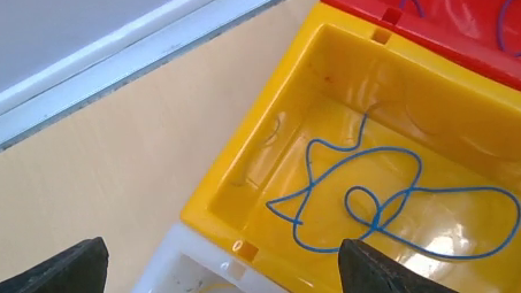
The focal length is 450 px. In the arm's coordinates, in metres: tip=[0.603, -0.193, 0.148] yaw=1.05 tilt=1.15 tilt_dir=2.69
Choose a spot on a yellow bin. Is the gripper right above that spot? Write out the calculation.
Yellow bin: pixel (474, 131)
Spot straight below the gripper: (242, 262)
Offset right in the image ≈ 0.108 m
Offset up in the image ≈ 0.061 m
Image right, in the arm's axes = (cos(yaw), sin(yaw)) = (cos(1.05), sin(1.05)) = (0.498, 0.867)
Image up, in the arm's axes = (-sin(yaw), cos(yaw)) = (-0.867, 0.498)
Move = offset right · image right + offset up · image up = 0.108 · (0.498, 0.867) + 0.061 · (-0.867, 0.498) = (0.001, 0.124) m
New position = tip + move = (0.603, -0.193) + (0.001, 0.124) = (0.604, -0.069) m
Length of the move = √(0.001² + 0.124²) = 0.124 m
Lined up (within 0.02 m)? 0.124 ≥ 0.02, so no
